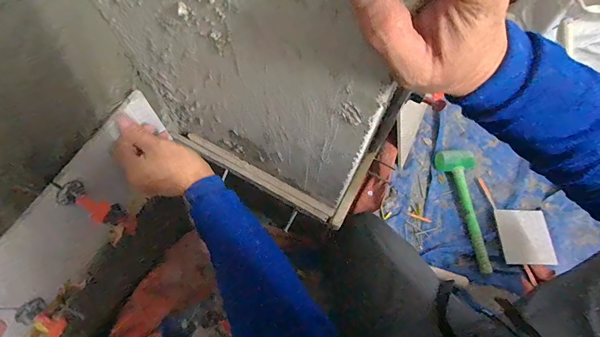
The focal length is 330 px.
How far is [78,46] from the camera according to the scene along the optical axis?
1.185 feet

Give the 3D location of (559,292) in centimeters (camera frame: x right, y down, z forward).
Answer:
(66.3, 31.8, 84.0)

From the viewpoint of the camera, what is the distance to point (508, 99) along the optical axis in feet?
0.75

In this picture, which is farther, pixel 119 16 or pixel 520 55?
pixel 119 16

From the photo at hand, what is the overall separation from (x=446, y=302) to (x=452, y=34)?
1.819 feet

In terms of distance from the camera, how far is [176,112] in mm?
522

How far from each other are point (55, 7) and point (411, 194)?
0.88 metres

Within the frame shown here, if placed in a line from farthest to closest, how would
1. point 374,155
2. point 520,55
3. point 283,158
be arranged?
point 374,155 > point 283,158 > point 520,55

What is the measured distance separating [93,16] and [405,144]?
2.758 ft

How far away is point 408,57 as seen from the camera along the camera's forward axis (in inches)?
7.06

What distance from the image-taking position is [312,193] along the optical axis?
1.723 ft

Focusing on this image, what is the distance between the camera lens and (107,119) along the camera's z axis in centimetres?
41.1

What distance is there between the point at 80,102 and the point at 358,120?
0.33 metres

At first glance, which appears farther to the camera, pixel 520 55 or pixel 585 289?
pixel 585 289

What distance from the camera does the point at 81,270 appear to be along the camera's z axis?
52.4 centimetres

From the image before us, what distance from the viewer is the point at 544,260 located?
86.8cm

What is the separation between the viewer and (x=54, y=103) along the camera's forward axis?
0.37m

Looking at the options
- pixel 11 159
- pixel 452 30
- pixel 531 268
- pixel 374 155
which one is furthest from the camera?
pixel 531 268

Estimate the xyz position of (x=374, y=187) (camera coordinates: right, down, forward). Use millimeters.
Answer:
(203, 51, 894)

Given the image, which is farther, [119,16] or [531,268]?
[531,268]

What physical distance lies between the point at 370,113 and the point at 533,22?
1.22 meters

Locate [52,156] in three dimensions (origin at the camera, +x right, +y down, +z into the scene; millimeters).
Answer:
(-289, -14, 384)

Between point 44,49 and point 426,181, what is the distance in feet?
3.01
